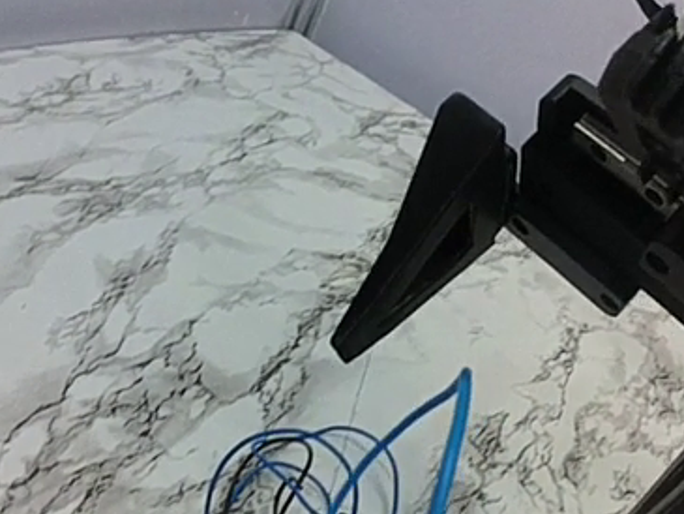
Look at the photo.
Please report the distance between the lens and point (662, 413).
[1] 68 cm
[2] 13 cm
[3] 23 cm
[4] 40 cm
[4] 40 cm

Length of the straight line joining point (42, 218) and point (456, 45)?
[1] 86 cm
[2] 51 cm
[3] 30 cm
[2] 51 cm

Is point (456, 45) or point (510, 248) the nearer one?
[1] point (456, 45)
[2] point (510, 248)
[2] point (510, 248)

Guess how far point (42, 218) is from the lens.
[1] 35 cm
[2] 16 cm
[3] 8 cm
[1] 35 cm

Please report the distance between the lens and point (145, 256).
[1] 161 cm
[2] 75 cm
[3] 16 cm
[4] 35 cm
[4] 35 cm

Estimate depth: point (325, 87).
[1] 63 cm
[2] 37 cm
[1] 63 cm

